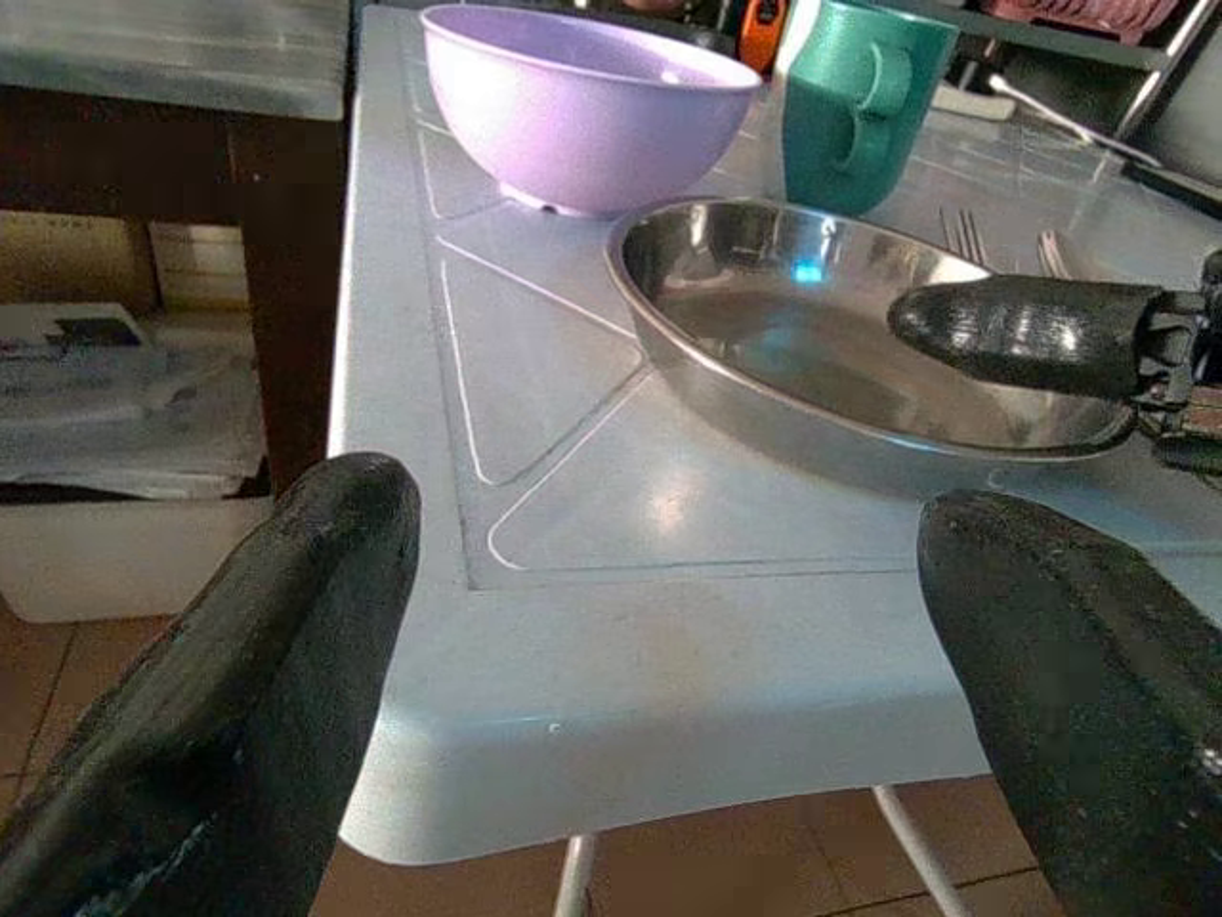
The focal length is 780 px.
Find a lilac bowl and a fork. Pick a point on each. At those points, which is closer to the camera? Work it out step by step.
Lilac bowl: pixel (596, 119), depth ≈ 27.7 cm
Fork: pixel (961, 234), depth ≈ 42.7 cm
Depths: 27.7 < 42.7
Answer: lilac bowl
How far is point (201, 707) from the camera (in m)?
0.056
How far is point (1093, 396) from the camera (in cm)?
21.6
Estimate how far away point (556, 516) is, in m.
0.179
